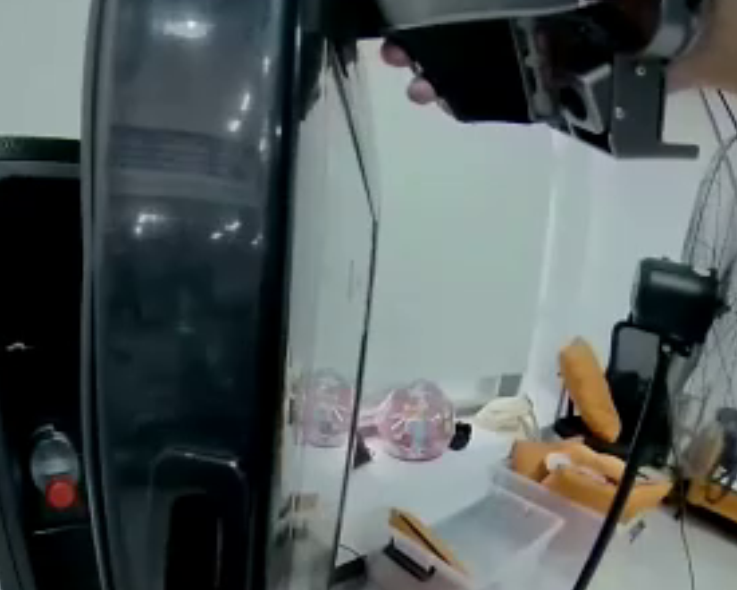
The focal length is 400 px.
What depth does the camera see the point at x=215, y=189 at?
A: 23.4 cm
B: 9.4 cm
C: 14.8 cm
B: 9.4 cm
Has the fridge door at pixel x=194, y=229 got more than 4 cm of space between it and the camera?
A: Yes
B: No
A: Yes
Need depth of the point at x=574, y=569 from the camera.
A: 124.3 cm
B: 32.2 cm
C: 63.2 cm
A: 124.3 cm
Compare the depth of the point at x=489, y=363 and the point at x=247, y=258; which is closer to the camera?
A: the point at x=489, y=363
B: the point at x=247, y=258
B: the point at x=247, y=258
Which object has the greater depth, the point at x=515, y=398 or the point at x=194, y=366?
A: the point at x=194, y=366
B: the point at x=515, y=398
B: the point at x=515, y=398
Along the viewing direction, how far away is the point at x=531, y=425?
A: 187.9 cm
B: 127.5 cm
A: 187.9 cm
Find the distance between the fridge door at pixel x=194, y=229 and the point at x=489, y=363.
A: 196.2 cm
B: 139.3 cm
A: 196.2 cm
